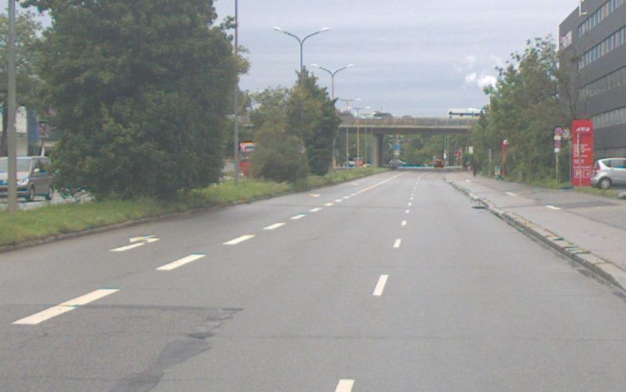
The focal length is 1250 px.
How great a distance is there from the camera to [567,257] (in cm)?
2054

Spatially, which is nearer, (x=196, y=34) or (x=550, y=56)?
(x=196, y=34)

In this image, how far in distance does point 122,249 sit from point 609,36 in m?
58.3

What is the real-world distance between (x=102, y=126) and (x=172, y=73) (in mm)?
4517

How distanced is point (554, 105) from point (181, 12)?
47.0m

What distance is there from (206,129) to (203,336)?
28.3 metres

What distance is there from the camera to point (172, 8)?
33.9m

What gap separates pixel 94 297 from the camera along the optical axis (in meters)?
14.5

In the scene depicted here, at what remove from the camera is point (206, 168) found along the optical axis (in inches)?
1650

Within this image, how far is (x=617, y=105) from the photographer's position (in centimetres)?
7228

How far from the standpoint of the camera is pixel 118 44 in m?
34.4

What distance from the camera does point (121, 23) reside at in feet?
111

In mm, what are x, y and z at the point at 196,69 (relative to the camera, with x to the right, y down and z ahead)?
(-3235, -3401, 35649)

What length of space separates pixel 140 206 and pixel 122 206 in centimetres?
46

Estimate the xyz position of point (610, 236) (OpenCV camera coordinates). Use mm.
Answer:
(5669, 751, 23414)

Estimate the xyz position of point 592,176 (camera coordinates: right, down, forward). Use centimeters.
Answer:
(1442, -97, 6353)

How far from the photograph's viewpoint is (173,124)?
34362 millimetres

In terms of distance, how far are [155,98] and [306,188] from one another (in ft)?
130

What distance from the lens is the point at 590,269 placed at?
59.4 ft
